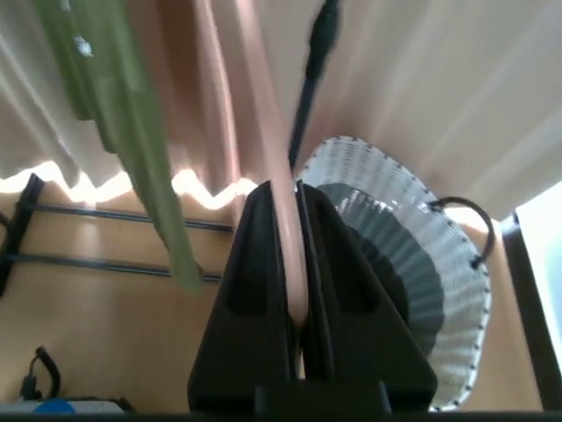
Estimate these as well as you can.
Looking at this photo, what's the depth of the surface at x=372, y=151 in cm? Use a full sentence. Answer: From the look of it, the surface at x=372, y=151 is 87.0 cm from the camera.
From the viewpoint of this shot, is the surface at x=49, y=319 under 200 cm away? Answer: yes
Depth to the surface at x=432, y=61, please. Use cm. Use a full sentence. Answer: From the look of it, the surface at x=432, y=61 is 79.5 cm from the camera.
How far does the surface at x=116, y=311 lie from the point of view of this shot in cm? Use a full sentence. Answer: The surface at x=116, y=311 sits 100.5 cm from the camera.
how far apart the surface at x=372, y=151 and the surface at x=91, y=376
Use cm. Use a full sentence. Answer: The vector from the surface at x=372, y=151 to the surface at x=91, y=376 has a length of 88.3 cm.
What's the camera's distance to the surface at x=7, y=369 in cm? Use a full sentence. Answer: From the viewpoint of this photo, the surface at x=7, y=369 is 91.4 cm away.
